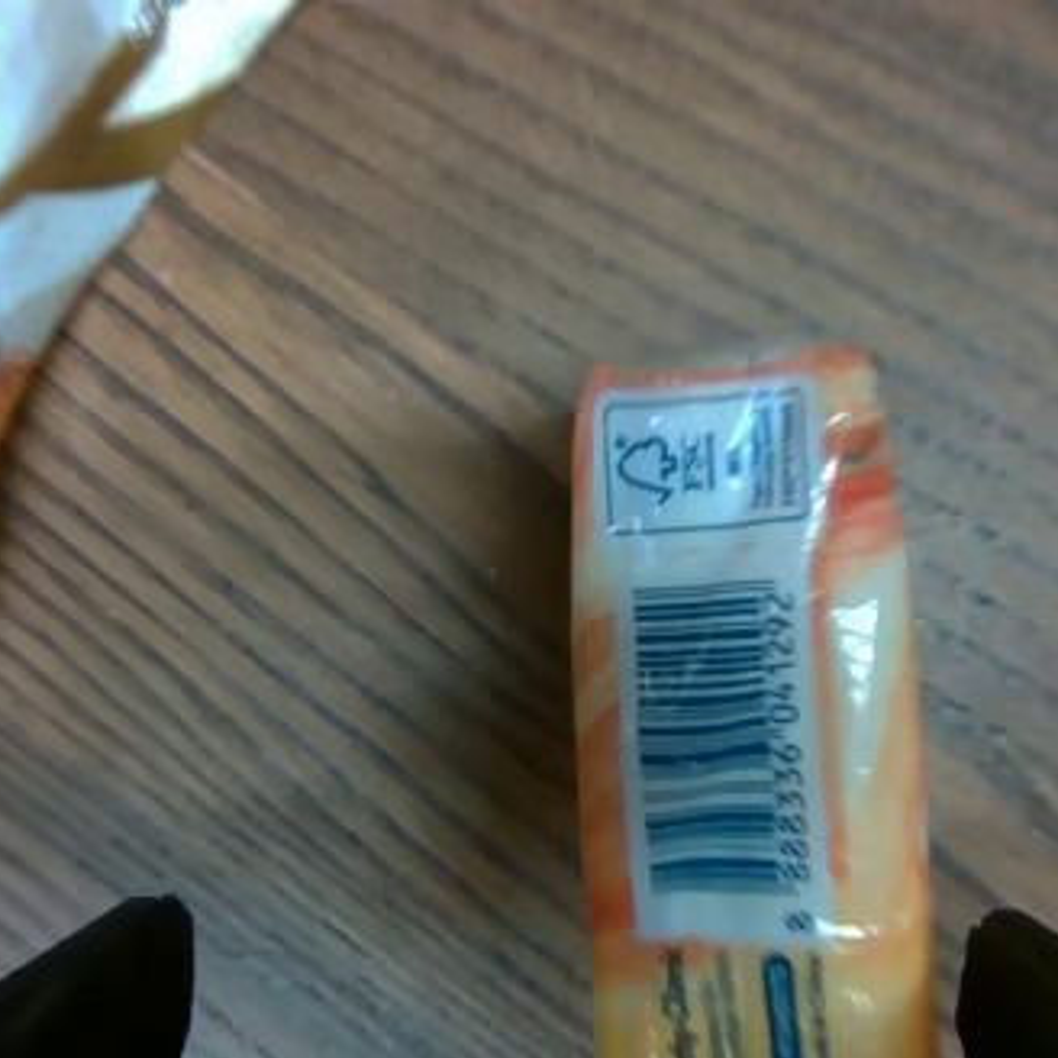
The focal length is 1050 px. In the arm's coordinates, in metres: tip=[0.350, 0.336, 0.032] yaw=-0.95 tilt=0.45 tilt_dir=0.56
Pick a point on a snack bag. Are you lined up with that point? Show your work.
Snack bag: at (740, 566)
Where the gripper would land: (581, 960)
Error right in the picture ≈ 0.012 m
Error up in the picture ≈ 0.036 m
Picture right, in the arm's axes = (cos(yaw), sin(yaw)) = (cos(-0.95), sin(-0.95)) = (0.582, -0.813)
Picture up, in the arm's axes = (-sin(yaw), cos(yaw)) = (0.813, 0.582)
Move = error right * picture right + error up * picture up = 0.012 * (0.582, -0.813) + 0.036 * (0.813, 0.582) = (0.036, 0.011) m
Target = tip + move = (0.350, 0.336) + (0.036, 0.011) = (0.386, 0.347) m
Length of the move = sqrt(0.036^2 + 0.011^2) = 0.038 m
Lined up (within 0.02 m)? 0.038 >= 0.02, so no
